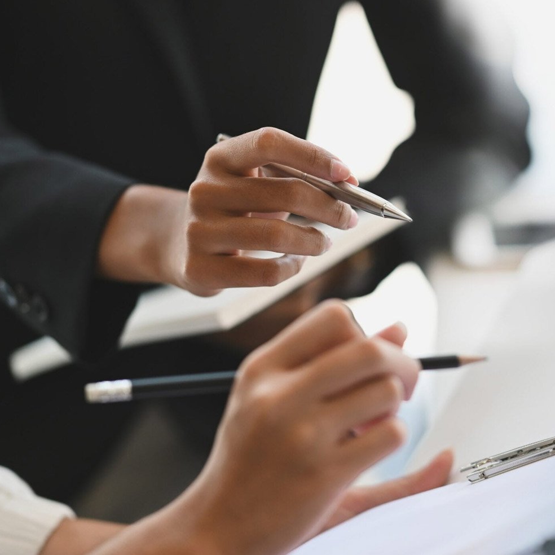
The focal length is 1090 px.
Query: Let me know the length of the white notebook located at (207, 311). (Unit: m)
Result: 0.25 metres
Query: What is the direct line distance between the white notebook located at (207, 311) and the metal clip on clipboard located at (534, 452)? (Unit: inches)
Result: 9 inches
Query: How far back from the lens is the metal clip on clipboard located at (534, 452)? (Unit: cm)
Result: 46 centimetres
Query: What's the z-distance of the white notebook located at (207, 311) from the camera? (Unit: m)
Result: 0.62 metres
